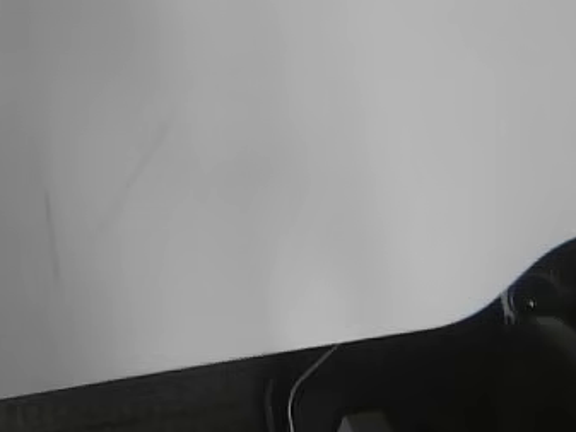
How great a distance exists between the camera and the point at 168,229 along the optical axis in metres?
0.317

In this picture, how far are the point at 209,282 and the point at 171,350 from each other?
29 mm

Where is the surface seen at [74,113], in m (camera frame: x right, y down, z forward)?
(-0.083, -0.040, 0.319)

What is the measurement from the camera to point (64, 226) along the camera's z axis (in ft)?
1.046

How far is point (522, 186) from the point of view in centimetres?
31.3

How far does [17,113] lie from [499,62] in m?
0.185

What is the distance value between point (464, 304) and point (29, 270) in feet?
0.533

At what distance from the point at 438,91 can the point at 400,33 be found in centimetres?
2.6

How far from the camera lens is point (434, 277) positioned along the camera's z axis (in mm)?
313

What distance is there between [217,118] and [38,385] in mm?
120

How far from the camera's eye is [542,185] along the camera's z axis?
0.312 m

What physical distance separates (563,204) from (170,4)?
0.165 meters

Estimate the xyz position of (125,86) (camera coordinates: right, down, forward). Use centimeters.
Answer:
(-6.3, -5.0, 31.9)

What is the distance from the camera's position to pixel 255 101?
12.48 inches

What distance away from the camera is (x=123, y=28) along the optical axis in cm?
31.9

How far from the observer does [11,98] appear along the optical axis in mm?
320

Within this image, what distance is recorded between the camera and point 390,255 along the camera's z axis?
0.314 meters

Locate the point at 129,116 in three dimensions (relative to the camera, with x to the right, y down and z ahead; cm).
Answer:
(-6.1, -3.8, 31.9)
